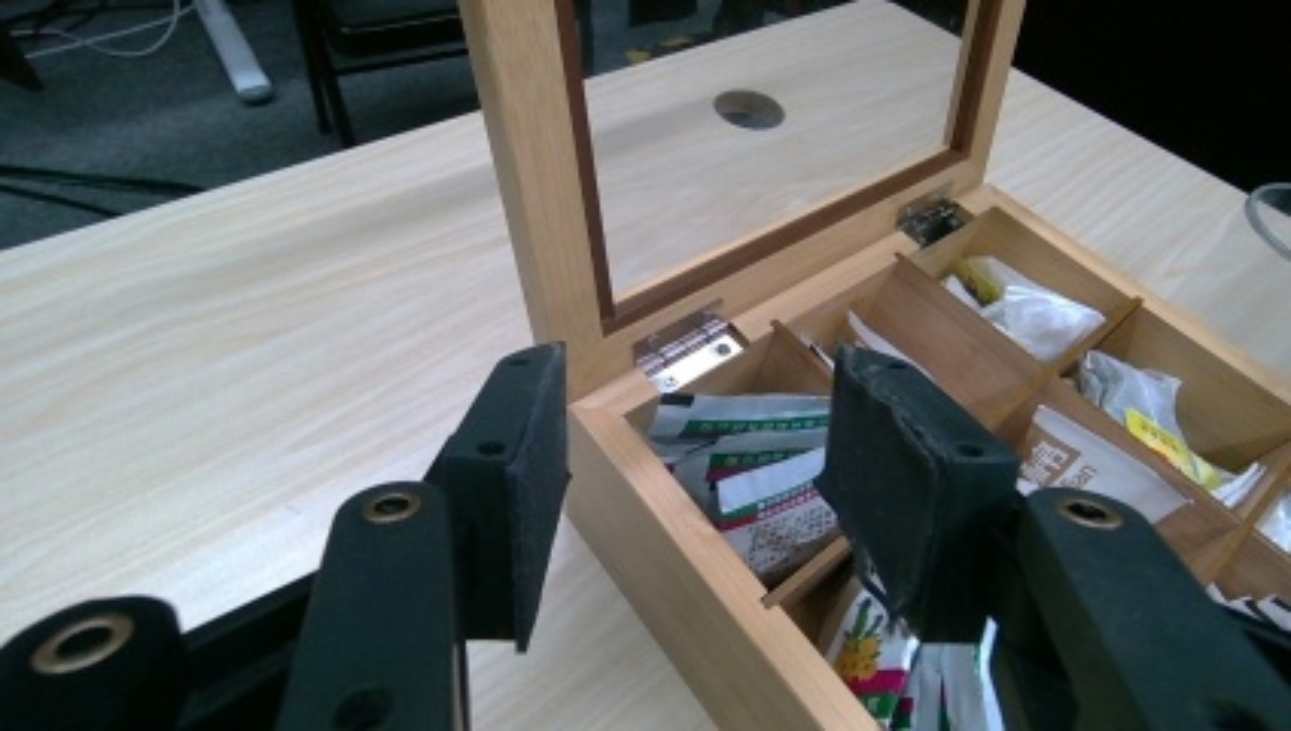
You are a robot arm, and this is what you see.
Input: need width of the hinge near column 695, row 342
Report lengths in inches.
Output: 0.8 inches
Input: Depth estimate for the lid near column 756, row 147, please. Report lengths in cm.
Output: 22.3 centimetres
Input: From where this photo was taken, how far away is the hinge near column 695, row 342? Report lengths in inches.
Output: 8.8 inches
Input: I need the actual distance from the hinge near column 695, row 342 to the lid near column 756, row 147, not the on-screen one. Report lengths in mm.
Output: 69 millimetres
